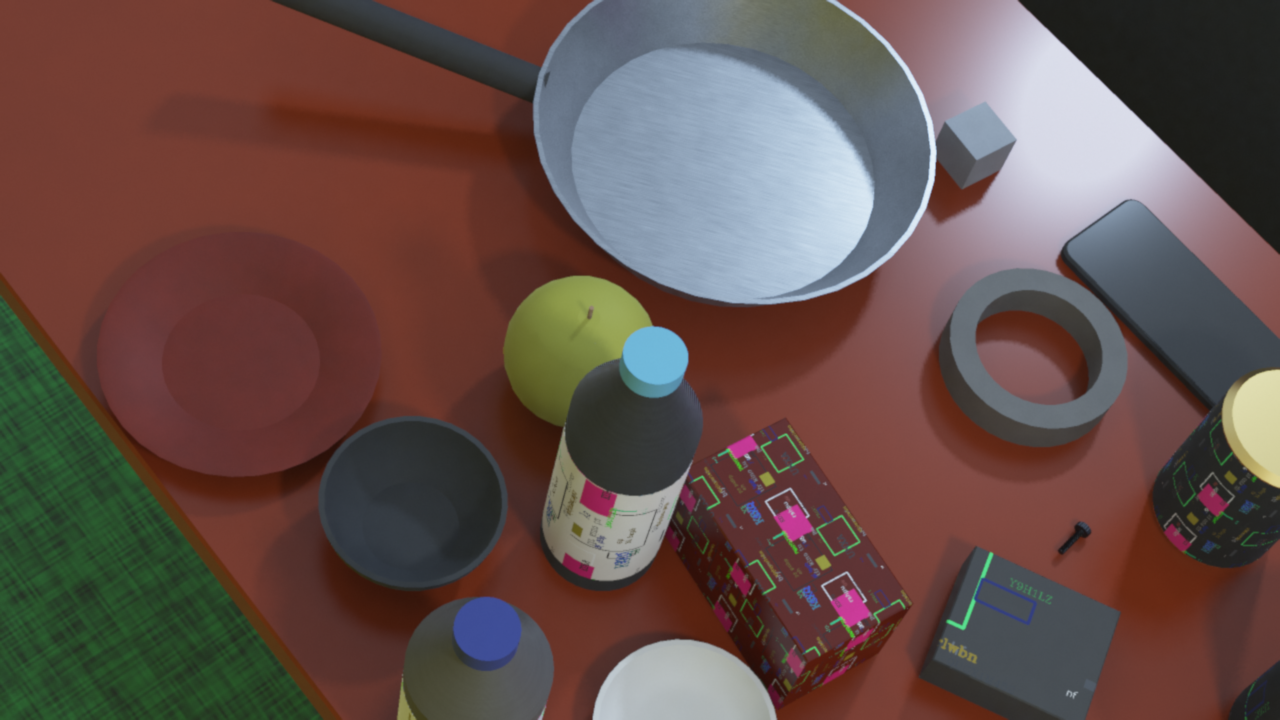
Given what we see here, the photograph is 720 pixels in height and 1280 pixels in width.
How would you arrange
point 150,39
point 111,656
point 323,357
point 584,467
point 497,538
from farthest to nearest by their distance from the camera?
1. point 111,656
2. point 150,39
3. point 323,357
4. point 497,538
5. point 584,467

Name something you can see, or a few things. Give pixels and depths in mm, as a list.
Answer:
- cube (973, 145): 1220 mm
- bolt (1078, 533): 1132 mm

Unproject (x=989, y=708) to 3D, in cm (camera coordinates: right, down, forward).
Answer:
(18.6, 18.6, 107.7)

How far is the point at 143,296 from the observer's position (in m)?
1.111

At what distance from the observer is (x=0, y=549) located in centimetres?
200.7

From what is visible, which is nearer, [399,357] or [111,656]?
[399,357]

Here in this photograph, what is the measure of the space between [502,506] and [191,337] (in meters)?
0.205

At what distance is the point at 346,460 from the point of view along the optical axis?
3.496 ft

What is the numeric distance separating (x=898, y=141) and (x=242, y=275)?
1.310 ft

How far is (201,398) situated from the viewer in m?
1.097

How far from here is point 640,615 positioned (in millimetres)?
1078

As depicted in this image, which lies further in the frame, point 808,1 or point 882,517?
point 808,1

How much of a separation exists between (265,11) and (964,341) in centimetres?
46.7

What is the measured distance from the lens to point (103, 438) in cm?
208.0

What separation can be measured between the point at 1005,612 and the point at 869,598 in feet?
0.323

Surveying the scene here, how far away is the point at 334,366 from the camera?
3.652 feet

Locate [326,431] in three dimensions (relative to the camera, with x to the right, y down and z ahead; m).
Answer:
(-0.169, 0.038, 1.087)

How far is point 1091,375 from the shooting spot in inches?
46.68
